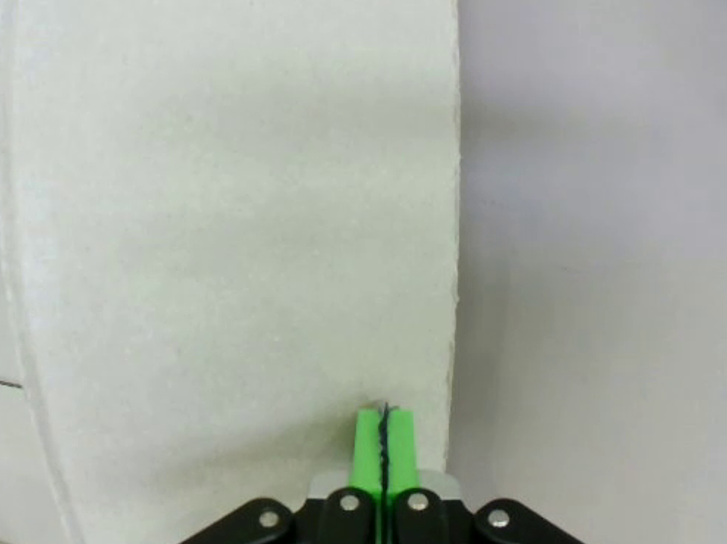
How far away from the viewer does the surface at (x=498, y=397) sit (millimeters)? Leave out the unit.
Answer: 205
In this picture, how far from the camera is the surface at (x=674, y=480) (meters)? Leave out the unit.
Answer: 0.205
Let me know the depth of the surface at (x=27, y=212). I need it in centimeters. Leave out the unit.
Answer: 9.6
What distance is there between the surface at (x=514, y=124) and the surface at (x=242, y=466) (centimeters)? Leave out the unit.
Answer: 14.7
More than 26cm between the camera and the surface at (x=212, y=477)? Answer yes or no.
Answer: no
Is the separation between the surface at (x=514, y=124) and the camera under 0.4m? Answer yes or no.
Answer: yes
